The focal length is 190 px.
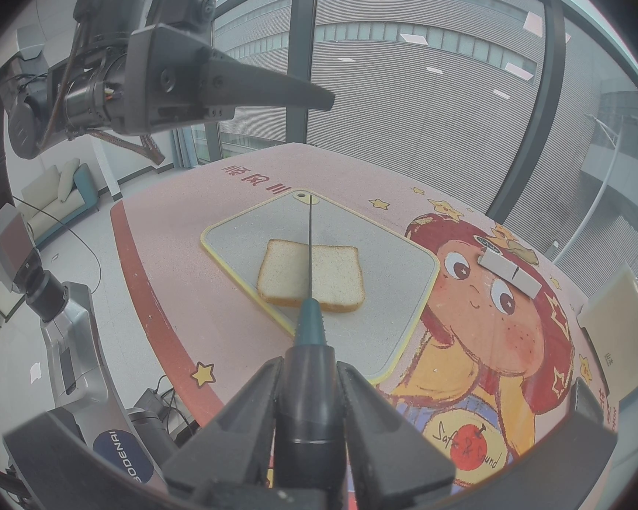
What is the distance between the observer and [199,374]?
0.363ft

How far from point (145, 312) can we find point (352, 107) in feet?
4.789

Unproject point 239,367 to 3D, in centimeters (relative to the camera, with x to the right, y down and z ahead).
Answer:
(-5.8, 8.2, 12.0)

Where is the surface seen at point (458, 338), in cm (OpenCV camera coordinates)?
(13.8, 8.0, 15.5)

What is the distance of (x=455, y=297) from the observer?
19.2 centimetres

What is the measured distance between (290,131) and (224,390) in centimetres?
159.8

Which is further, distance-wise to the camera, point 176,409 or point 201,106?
point 176,409

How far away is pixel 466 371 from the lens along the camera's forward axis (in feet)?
0.429

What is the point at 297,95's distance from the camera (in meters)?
0.086

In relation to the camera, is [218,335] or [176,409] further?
[176,409]

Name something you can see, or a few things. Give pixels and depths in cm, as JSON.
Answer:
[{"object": "blade", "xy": [310, 232], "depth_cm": 23.1}, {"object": "bread", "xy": [336, 274], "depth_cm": 17.8}]

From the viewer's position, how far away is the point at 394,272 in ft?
0.683

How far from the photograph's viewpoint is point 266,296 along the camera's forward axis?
15.7cm

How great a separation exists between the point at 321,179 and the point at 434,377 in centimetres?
37.3

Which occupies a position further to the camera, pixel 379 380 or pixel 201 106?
pixel 379 380

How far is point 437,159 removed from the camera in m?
0.967

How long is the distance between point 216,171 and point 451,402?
534mm

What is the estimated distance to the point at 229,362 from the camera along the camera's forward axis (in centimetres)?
12.2
